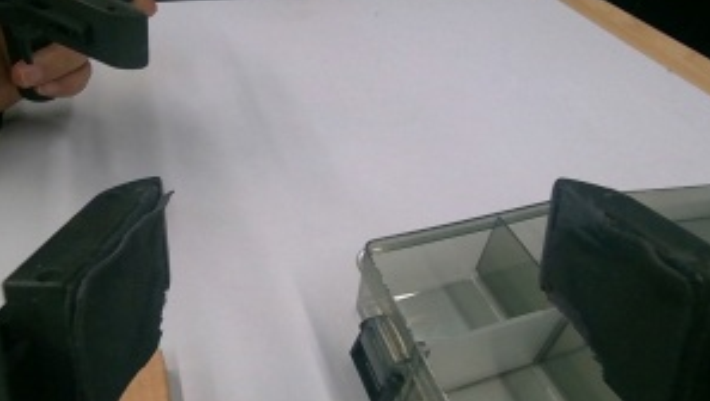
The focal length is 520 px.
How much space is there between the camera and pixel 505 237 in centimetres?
22.8

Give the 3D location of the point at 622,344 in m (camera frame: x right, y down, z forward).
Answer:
(0.037, 0.020, 0.077)

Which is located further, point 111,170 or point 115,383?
point 111,170

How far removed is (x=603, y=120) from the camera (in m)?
0.376

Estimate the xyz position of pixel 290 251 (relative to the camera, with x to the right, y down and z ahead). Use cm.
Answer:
(-3.2, 2.5, 25.5)

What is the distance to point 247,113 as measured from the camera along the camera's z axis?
332 mm

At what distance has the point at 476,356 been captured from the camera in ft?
0.652

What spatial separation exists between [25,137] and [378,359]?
24.5 cm

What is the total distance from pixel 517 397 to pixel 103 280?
7.44 inches

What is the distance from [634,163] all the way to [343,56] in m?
0.214

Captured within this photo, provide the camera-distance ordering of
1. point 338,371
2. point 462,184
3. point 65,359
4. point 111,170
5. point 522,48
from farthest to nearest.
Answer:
1. point 522,48
2. point 462,184
3. point 111,170
4. point 338,371
5. point 65,359

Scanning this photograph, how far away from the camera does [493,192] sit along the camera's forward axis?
1.003ft

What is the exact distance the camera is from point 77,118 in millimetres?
308

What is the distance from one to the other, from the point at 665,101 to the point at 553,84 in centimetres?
8.3

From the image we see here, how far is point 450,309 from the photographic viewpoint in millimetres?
242

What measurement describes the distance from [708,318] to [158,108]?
1.041 feet

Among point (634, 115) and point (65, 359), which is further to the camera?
point (634, 115)

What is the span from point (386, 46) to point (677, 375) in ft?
1.256

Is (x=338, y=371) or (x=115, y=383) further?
(x=338, y=371)

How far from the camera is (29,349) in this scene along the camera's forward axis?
6.2cm

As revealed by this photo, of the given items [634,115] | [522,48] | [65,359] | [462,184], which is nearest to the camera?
[65,359]

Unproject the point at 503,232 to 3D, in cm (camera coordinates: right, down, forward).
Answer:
(6.2, 1.3, 22.8)

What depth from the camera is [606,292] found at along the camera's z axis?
8.0cm
